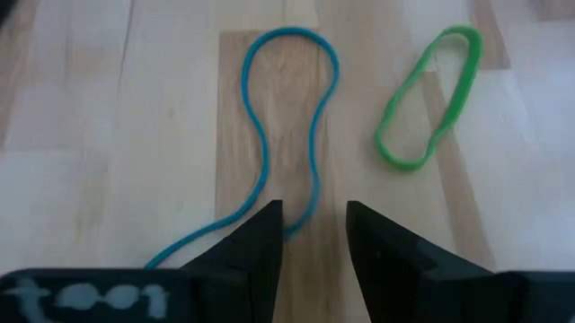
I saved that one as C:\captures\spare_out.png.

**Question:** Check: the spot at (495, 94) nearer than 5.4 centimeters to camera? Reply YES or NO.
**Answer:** NO

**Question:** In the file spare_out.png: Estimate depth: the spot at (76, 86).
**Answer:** 12.7 centimeters

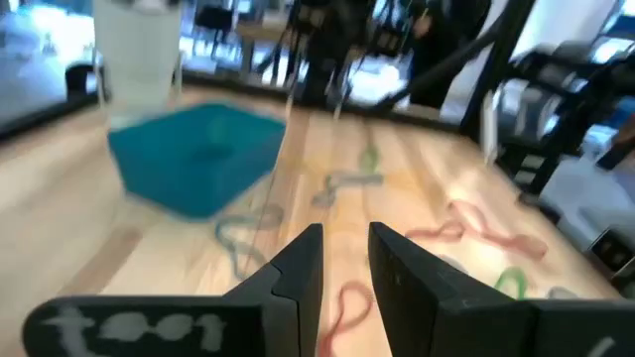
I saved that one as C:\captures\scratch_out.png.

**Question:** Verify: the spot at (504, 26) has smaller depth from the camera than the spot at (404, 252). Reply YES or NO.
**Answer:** NO

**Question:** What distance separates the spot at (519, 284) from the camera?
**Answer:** 33.5 centimeters

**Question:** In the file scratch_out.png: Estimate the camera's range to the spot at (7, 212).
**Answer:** 29.5 centimeters

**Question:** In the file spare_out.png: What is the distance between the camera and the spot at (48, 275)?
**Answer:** 3.5 centimeters

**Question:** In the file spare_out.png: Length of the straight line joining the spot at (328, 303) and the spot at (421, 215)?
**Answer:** 4.9 centimeters

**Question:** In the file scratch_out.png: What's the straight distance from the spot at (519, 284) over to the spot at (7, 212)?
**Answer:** 50.8 centimeters

